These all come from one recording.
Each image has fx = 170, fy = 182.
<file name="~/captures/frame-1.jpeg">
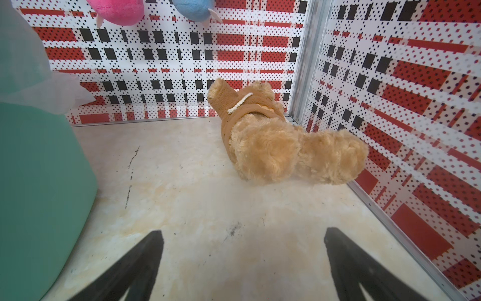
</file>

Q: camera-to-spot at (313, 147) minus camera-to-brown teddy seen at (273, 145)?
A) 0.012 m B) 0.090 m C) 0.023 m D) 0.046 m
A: D
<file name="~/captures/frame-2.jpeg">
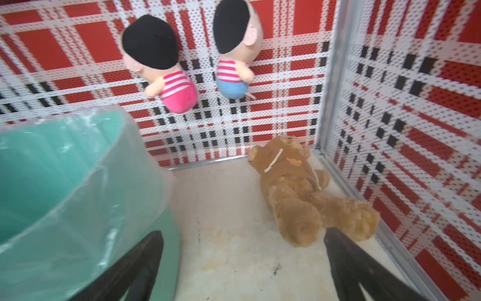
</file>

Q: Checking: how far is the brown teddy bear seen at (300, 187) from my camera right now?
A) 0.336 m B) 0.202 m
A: A
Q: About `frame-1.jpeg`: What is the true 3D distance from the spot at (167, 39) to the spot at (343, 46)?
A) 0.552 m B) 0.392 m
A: B
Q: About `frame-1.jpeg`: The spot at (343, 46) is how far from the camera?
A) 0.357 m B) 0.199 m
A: A
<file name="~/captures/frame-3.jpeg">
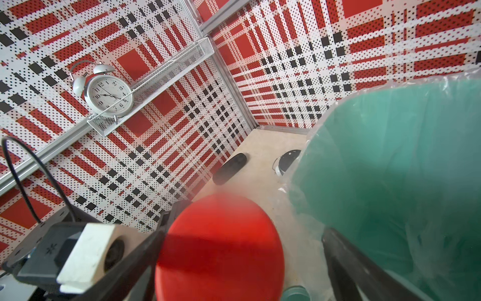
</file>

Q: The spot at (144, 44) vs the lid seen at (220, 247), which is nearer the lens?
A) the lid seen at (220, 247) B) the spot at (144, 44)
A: A
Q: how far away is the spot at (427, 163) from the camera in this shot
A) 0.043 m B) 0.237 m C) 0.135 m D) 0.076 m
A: B
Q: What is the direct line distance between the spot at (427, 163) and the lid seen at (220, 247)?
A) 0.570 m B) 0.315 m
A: B
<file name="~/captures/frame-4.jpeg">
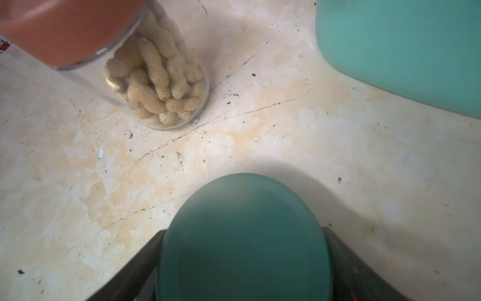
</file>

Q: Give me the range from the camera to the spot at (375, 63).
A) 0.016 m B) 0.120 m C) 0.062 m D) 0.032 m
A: B
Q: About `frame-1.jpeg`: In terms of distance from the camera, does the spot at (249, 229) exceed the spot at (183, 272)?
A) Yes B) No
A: A
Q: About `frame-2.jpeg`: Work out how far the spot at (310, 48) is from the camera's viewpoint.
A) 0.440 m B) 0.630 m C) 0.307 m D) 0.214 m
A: A
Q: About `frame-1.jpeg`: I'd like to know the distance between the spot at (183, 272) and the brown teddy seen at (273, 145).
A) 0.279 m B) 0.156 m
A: B
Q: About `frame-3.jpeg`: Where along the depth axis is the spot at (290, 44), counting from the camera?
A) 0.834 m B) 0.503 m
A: B
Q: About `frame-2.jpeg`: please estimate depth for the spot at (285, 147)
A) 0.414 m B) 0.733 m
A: A
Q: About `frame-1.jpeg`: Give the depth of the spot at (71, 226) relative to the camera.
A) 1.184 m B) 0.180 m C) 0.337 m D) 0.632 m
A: B
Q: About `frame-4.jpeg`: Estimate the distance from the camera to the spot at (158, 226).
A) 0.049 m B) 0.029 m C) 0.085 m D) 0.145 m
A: D
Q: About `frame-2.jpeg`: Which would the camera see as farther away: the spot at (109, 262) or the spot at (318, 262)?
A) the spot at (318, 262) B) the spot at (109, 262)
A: A
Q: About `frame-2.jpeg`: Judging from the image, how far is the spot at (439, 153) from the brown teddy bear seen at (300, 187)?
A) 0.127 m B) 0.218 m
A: B
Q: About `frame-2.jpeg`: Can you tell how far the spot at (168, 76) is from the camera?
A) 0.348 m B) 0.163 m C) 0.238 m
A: A
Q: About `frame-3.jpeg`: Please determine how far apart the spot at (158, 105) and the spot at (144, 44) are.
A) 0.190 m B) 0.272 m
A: A
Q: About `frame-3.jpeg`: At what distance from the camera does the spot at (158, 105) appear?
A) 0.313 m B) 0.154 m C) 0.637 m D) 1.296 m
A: C
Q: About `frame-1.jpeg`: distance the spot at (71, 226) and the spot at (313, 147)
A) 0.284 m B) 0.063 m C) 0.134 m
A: A
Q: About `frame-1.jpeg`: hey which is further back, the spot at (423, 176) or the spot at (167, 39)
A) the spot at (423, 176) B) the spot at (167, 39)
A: B
